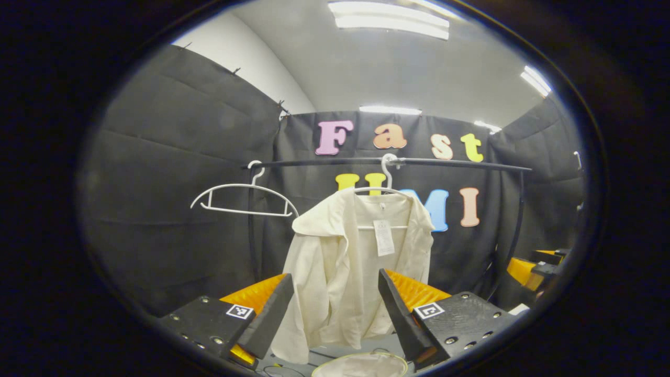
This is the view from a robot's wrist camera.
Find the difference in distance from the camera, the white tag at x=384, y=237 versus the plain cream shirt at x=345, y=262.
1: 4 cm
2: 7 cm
2

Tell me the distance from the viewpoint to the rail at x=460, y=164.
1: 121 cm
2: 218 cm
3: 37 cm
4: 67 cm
3

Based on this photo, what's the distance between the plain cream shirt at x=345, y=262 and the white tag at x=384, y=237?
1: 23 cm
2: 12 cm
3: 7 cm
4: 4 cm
2

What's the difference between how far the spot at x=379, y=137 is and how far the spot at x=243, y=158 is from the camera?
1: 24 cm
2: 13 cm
1

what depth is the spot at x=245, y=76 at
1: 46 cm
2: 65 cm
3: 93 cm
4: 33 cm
3

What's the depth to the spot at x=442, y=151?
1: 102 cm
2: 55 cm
1

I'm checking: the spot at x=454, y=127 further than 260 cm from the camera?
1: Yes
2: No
2

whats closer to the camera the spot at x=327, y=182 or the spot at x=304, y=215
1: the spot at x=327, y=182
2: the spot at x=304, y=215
2

